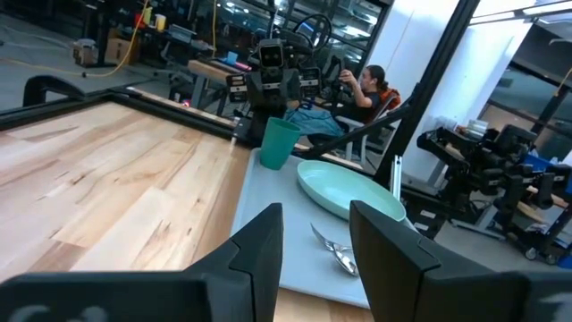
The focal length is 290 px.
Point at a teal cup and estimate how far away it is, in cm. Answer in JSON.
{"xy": [282, 132], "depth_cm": 61.8}
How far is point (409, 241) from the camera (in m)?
0.072
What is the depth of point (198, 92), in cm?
197.8
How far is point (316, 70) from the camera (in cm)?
58.7
